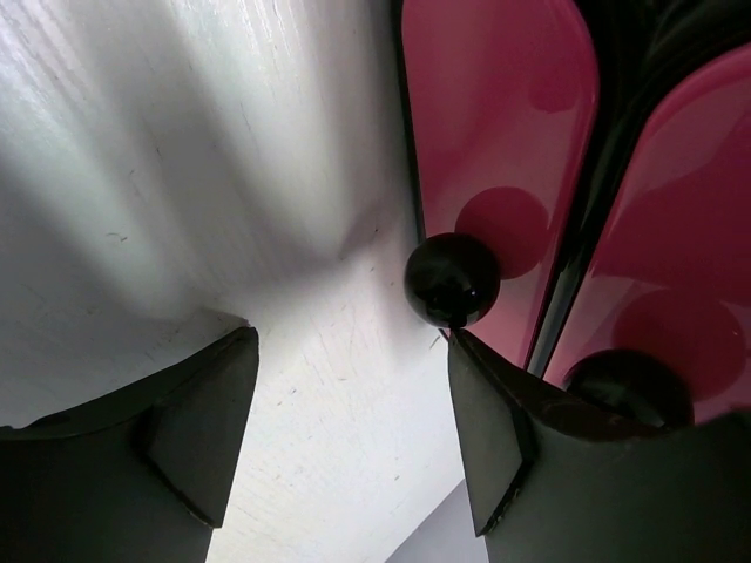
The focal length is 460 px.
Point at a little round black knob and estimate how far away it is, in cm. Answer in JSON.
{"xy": [452, 275], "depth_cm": 13.3}
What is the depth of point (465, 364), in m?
0.120
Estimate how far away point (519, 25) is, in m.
0.084
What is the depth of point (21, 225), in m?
0.087
